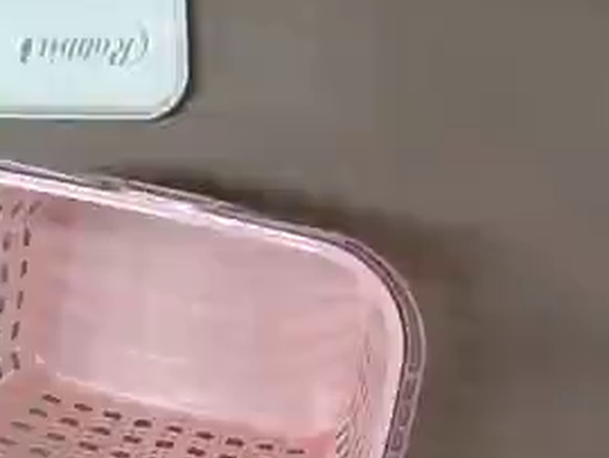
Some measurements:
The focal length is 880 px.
the basket at (127, 447) camera distance (centimetres): 58.5
range to the point at (470, 57) (centimetres): 59.4
the point at (427, 174) z-depth (centimetres): 60.6
